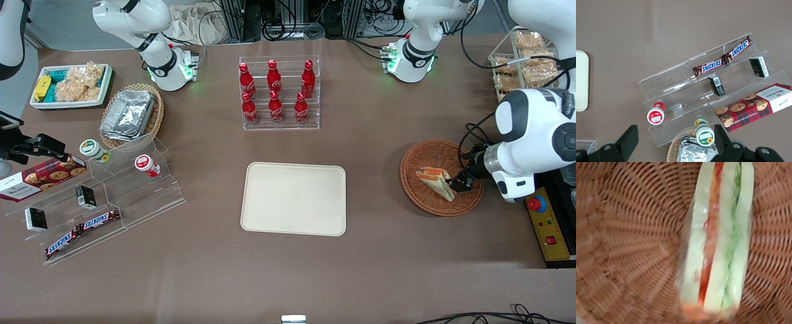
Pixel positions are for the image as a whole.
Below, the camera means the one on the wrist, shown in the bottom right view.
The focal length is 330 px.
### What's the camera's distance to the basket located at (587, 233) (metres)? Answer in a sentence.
The camera is separated from the basket located at (587, 233) by 0.334 m.

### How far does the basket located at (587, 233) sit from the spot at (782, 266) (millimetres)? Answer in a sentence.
The basket located at (587, 233) lies at a distance from the spot at (782, 266) of about 190 mm.

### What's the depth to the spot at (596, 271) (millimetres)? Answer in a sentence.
Along the camera's viewing axis, the spot at (596, 271) is 342 mm out.

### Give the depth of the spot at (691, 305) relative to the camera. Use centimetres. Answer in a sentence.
The z-distance from the camera to the spot at (691, 305) is 28.9 cm.

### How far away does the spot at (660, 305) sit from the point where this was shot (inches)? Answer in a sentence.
From where the picture was taken, the spot at (660, 305) is about 13.8 in away.

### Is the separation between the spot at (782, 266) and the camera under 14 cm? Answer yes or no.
no

